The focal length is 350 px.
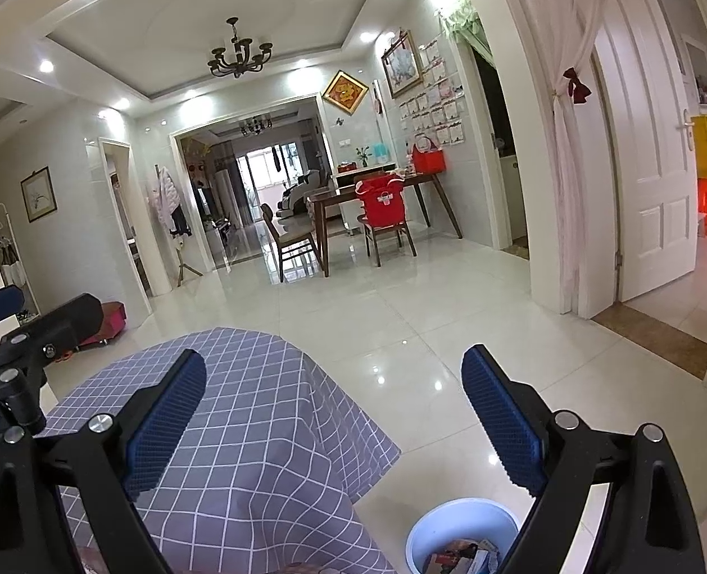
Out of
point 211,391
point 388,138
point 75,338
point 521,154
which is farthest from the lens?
point 388,138

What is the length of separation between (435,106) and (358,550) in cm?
333.3

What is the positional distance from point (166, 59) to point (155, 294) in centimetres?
285.4

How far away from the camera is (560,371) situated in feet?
4.094

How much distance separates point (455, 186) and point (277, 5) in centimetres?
242.7

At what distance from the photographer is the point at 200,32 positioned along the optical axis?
2.363 meters

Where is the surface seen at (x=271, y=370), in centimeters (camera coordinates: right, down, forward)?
(-13.1, 13.7, 54.4)

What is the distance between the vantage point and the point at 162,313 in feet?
10.594

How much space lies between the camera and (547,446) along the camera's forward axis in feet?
0.241

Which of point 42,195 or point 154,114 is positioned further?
point 154,114

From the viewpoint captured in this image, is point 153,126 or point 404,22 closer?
point 404,22

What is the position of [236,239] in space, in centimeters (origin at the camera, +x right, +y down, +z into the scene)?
(-177.4, -70.6, 502.9)

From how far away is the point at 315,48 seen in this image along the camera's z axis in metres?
3.612

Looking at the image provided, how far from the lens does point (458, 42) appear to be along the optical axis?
2143 mm

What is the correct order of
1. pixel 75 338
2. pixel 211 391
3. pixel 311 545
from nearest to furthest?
pixel 75 338
pixel 311 545
pixel 211 391

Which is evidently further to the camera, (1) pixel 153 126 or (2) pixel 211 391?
(1) pixel 153 126

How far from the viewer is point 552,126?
4.200 feet

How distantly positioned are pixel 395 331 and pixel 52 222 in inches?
132.76

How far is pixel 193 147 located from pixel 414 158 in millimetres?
3376

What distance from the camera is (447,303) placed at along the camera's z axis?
213.5 centimetres

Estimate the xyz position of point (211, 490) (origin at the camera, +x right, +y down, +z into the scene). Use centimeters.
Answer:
(-15.2, 23.0, 31.3)

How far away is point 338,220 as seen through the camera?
5205 millimetres

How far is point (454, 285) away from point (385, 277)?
660 millimetres
